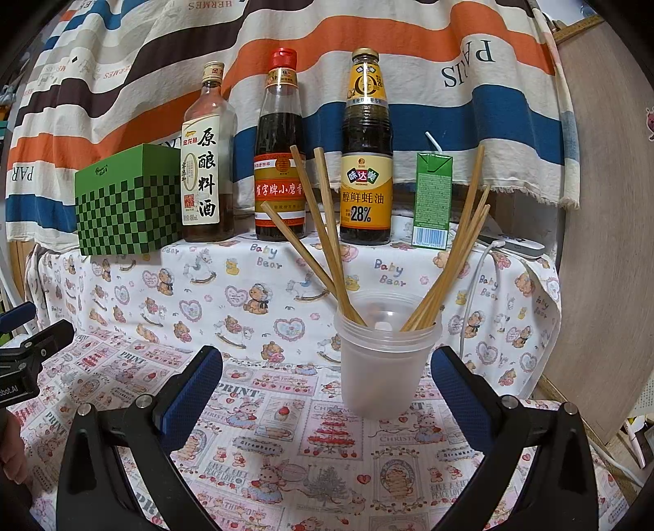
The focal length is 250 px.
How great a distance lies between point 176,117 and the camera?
299mm

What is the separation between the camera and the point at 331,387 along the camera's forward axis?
25.6 cm

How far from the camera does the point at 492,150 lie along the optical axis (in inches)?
7.40

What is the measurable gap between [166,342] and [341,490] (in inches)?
11.99

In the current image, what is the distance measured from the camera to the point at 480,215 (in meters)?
0.206

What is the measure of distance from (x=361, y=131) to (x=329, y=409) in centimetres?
28.6

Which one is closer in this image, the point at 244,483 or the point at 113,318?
the point at 244,483

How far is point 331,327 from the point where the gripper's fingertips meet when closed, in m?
0.153

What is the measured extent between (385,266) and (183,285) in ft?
0.785

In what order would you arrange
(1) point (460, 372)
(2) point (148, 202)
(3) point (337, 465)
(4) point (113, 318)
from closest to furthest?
1. (1) point (460, 372)
2. (3) point (337, 465)
3. (2) point (148, 202)
4. (4) point (113, 318)

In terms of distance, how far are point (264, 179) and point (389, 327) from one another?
0.215 meters

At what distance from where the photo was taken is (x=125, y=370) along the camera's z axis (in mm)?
229

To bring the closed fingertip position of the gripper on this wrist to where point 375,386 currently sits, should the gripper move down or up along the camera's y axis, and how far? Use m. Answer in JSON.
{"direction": "down", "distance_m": 0.057}

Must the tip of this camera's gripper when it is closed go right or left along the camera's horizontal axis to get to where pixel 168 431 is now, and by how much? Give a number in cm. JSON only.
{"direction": "left", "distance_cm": 4.9}

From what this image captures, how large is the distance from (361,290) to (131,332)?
35.7 cm

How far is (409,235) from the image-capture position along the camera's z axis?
330mm

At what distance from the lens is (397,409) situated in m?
0.205

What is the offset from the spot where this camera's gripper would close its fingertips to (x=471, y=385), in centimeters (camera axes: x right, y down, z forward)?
(5.0, 0.3, -5.7)

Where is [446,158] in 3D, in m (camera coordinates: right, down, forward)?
(0.127, -0.125, 0.226)

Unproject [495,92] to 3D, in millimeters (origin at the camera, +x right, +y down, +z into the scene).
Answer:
(172, -188, 161)

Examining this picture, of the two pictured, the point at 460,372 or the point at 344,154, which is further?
the point at 344,154

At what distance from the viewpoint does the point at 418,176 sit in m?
0.243

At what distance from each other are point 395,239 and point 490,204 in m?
0.200

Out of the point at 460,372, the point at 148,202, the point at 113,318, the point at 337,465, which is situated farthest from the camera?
the point at 113,318

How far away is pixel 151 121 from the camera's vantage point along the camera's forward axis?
27.6cm

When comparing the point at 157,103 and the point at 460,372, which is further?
the point at 157,103

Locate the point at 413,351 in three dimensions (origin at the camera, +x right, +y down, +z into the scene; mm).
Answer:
(65, 57, 175)
